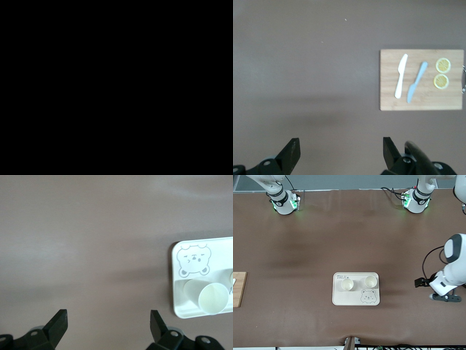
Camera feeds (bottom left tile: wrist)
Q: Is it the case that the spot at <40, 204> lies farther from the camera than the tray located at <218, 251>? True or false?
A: false
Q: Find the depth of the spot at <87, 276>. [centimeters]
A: 37.4
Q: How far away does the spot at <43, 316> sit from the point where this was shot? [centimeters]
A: 37.6
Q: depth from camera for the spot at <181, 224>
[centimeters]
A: 38.2
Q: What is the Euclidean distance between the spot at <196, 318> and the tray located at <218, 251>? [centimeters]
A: 20.6
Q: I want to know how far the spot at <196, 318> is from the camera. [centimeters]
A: 41.9
